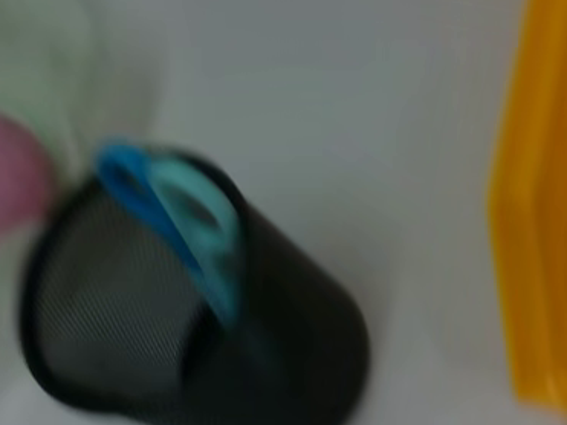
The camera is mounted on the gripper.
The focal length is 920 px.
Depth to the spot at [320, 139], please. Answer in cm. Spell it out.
Forty centimetres

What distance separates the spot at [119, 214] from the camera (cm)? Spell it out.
Thirty-one centimetres

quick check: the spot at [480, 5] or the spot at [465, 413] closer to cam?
The spot at [465, 413]

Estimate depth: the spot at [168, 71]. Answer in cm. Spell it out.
Forty-five centimetres

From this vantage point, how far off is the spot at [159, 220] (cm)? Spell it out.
Twenty-nine centimetres

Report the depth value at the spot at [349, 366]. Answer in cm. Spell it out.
Thirty-four centimetres

